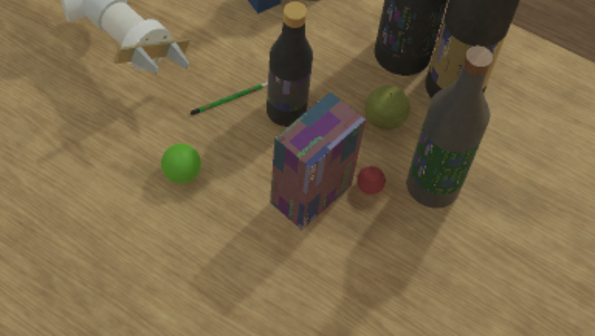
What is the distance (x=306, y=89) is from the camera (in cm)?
135.9

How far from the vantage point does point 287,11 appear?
1237mm

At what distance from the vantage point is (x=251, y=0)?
152.4 centimetres

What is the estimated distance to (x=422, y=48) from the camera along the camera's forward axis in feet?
4.688

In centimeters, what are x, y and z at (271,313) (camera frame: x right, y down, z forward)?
(-3.4, 19.0, 127.2)

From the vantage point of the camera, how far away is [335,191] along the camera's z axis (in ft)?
4.382

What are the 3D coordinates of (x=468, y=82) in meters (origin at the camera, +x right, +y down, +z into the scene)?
(0.201, -0.101, 1.151)

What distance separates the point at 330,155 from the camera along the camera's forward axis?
1218 mm

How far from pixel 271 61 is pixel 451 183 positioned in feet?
0.956

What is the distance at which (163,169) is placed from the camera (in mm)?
1332

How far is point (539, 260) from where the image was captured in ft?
4.387

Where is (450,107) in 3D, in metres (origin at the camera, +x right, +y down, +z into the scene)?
(0.185, -0.075, 1.192)

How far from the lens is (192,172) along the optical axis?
1.328 metres
